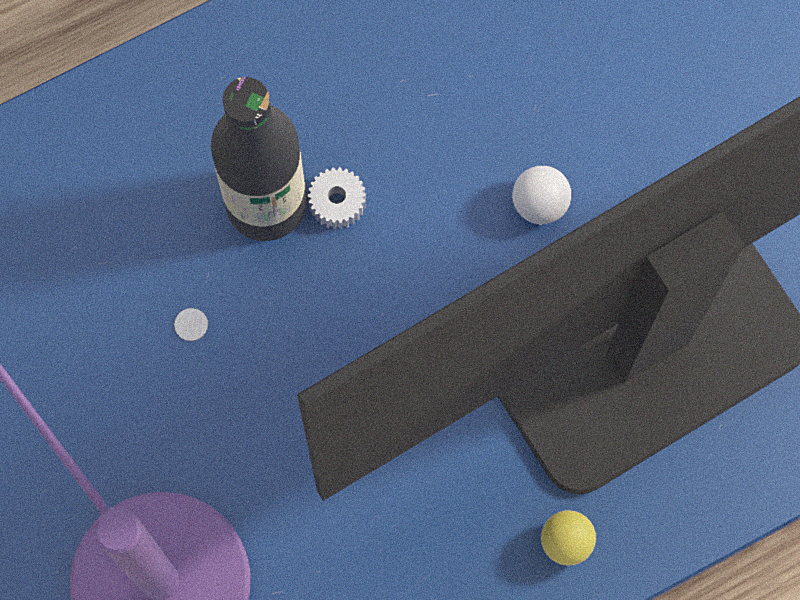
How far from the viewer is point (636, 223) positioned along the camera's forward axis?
125.8 centimetres

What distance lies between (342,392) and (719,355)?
0.481 metres

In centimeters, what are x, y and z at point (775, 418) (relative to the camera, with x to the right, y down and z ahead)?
(27.2, 8.6, 162.0)

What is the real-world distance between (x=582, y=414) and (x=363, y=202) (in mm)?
223

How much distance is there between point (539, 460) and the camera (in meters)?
1.604

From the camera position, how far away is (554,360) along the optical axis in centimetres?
152.6

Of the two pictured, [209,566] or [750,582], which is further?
[750,582]

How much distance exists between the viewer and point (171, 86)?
5.513 ft

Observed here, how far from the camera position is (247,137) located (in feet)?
4.799

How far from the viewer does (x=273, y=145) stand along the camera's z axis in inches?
58.70

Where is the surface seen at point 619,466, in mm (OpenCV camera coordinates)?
(157, 119, 1601)

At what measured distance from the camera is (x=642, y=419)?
1609 mm

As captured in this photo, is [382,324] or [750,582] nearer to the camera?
[382,324]

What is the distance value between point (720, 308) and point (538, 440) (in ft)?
0.544

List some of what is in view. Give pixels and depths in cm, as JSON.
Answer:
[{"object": "bottle", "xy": [258, 163], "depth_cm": 149.7}, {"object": "ball", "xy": [541, 195], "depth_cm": 161.7}]

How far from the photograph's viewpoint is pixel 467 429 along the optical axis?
1.617 m

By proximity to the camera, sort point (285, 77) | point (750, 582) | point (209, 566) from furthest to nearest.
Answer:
point (750, 582) → point (285, 77) → point (209, 566)

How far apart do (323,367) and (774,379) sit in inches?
12.85
